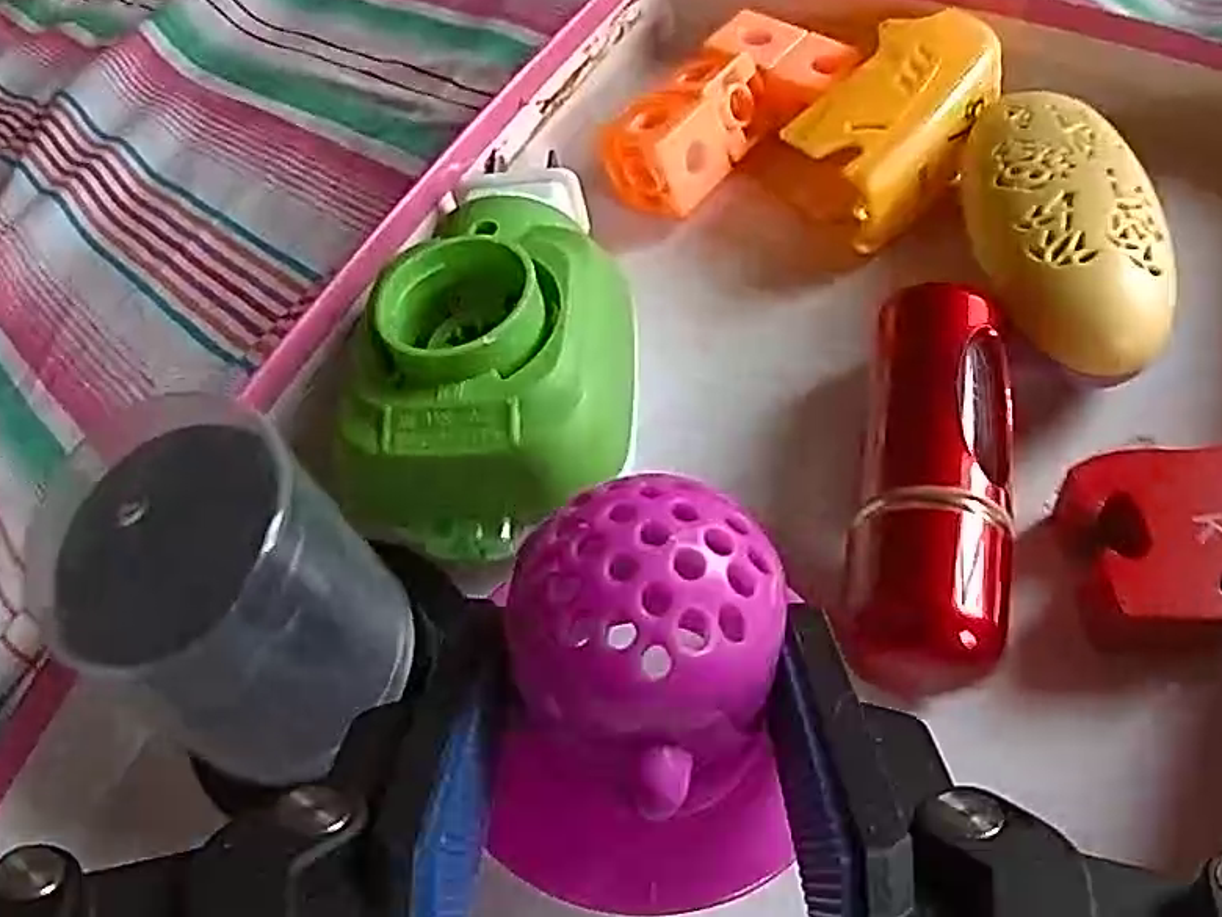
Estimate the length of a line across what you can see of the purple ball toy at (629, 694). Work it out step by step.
Physical size: about 2.6 cm
Endpoints: (520, 694), (768, 694)
Size in the image = 768 - 520 = 248 px
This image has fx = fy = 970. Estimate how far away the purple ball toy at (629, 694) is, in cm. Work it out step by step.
Distance = focal length * physical size / size in the image = 970 * 2.6 / 248 = 10.2 cm
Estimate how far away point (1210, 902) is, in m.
0.06
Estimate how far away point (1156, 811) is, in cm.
12.3
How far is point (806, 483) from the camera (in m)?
0.17
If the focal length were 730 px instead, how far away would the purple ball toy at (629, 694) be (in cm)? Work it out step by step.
Distance = focal length * physical size / size in the image = 730 * 2.6 / 248 = 7.7 cm
